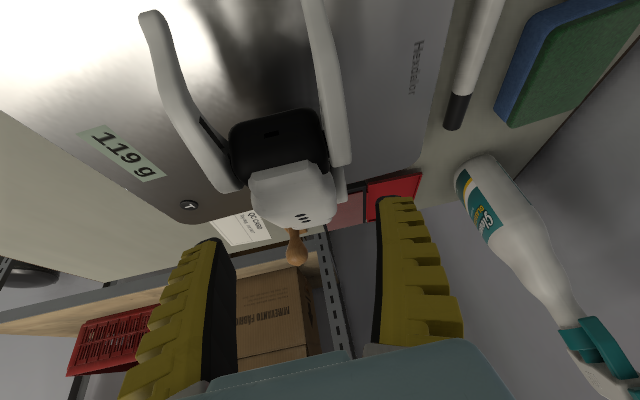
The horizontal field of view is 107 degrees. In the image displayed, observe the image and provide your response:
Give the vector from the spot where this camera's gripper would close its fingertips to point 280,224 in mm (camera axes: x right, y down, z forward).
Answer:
(-22, -4, 53)

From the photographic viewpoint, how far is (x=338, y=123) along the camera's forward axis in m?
0.122

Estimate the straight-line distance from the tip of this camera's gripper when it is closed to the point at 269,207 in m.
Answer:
0.034

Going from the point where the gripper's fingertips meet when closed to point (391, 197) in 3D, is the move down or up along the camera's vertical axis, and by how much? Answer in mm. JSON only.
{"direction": "up", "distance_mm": 25}

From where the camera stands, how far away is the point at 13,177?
0.223 m

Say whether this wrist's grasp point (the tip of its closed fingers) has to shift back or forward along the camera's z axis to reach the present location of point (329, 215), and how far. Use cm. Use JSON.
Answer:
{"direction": "forward", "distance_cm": 6.2}

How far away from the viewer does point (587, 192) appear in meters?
0.302

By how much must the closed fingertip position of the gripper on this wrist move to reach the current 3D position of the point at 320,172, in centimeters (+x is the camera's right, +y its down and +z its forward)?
(1.0, -4.0, 0.5)

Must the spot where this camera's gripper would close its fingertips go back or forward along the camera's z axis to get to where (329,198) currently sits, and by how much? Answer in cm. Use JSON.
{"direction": "forward", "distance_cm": 1.9}

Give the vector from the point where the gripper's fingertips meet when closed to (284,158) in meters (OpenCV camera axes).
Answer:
(-0.010, -0.046, -0.007)

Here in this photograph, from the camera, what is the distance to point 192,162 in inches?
8.36

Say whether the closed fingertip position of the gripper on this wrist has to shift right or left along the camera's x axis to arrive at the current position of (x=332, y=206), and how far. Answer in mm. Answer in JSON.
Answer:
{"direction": "right", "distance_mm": 19}

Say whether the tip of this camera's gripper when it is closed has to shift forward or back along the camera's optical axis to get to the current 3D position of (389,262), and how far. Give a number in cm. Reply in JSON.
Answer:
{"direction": "back", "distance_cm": 5.5}

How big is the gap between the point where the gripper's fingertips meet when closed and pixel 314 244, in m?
0.618

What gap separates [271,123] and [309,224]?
0.427 ft

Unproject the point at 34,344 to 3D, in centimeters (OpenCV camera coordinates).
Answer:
(-139.5, 70.6, 117.4)

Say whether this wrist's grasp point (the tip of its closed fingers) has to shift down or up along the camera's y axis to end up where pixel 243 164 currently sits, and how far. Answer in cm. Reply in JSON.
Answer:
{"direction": "up", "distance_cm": 4.3}

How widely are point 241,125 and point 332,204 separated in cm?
7.9

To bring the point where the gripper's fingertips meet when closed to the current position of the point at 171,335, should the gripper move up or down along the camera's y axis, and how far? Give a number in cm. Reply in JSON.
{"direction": "down", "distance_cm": 1.9}

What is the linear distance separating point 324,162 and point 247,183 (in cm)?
4.7
